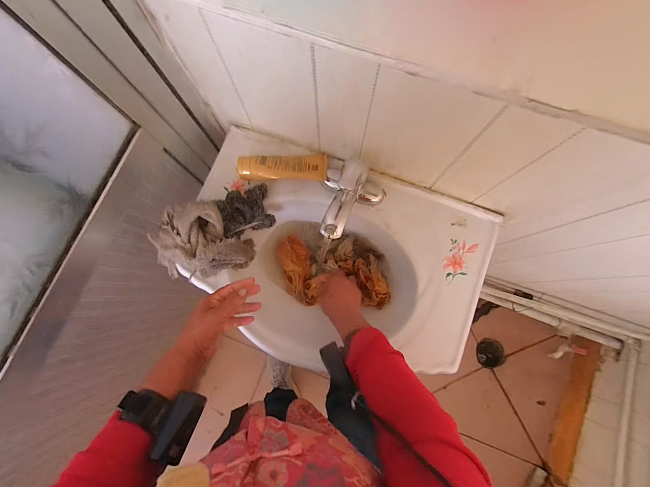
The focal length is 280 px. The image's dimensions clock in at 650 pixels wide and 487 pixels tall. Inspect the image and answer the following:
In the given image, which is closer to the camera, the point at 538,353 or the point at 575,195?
the point at 575,195

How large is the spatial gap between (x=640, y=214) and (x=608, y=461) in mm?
992

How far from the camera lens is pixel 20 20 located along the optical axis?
11.54 inches

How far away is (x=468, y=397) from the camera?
1.260 m

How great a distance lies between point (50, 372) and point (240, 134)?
1.836ft

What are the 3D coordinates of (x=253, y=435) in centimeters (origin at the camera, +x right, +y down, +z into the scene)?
(-7.5, 20.2, 29.8)

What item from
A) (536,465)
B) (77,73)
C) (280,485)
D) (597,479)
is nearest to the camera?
(280,485)

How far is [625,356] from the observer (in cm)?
101.2

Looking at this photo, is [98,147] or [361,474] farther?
[98,147]

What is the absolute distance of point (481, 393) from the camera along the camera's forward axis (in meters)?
1.253

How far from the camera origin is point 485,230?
0.569 metres

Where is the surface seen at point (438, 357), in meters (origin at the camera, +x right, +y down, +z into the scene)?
(0.212, 0.214, 0.534)

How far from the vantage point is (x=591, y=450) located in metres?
0.995

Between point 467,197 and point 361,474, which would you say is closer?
point 361,474

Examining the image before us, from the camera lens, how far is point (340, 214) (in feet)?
1.740

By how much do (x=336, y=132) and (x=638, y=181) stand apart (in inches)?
17.05

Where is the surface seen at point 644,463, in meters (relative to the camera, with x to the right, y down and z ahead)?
(0.952, 0.656, 0.847)

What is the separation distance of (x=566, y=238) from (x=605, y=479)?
3.009 feet

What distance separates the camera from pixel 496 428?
121.5 centimetres

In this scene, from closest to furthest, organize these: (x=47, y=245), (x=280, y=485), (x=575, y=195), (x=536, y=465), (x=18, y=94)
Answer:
(x=280, y=485), (x=18, y=94), (x=47, y=245), (x=575, y=195), (x=536, y=465)

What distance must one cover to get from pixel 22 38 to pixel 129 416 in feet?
1.417

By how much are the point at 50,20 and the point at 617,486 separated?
5.495 feet

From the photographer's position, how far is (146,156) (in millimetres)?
510
